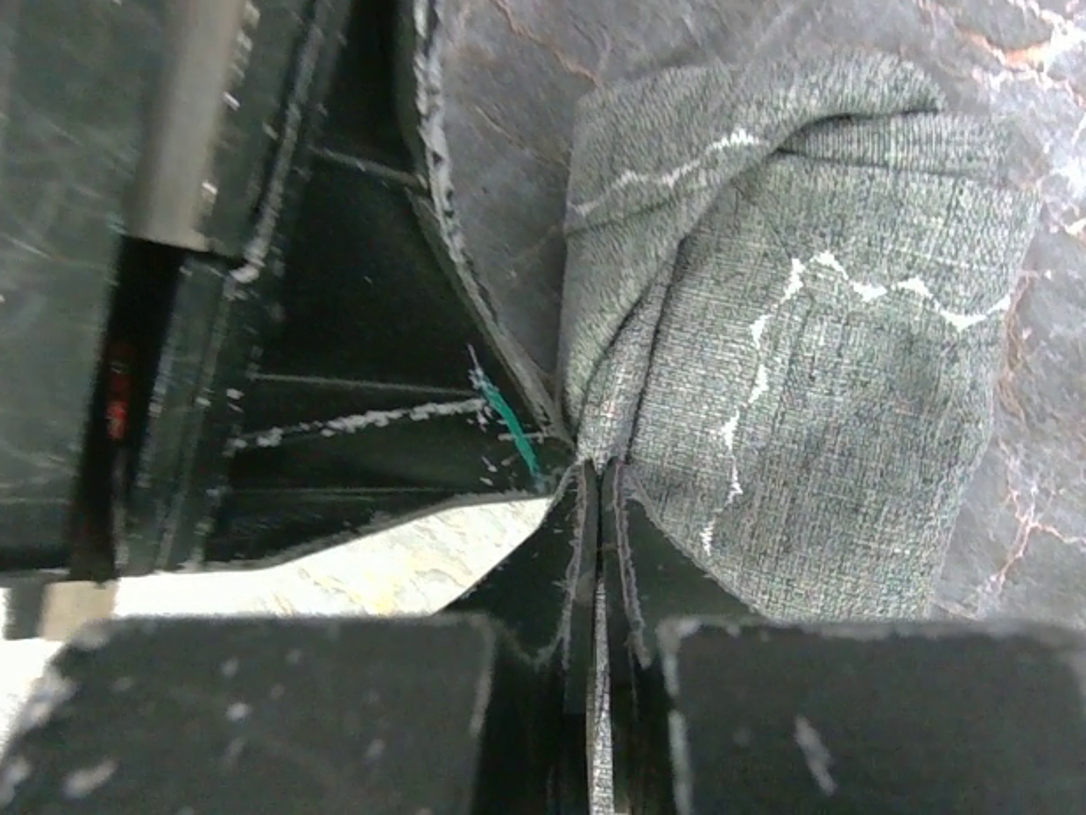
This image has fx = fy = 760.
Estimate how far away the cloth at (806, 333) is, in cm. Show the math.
Actual span ≈ 8.2 cm
Edges: (562, 321), (1001, 344)
Apparent span = √((1001 − 562)² + (344 − 321)²) = 440 px
Depth = focal length × actual span / apparent span = 760 × 8.2 / 440 = 14.2 cm
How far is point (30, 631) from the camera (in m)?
0.081
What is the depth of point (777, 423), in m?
0.149
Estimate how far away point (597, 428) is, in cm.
14.8
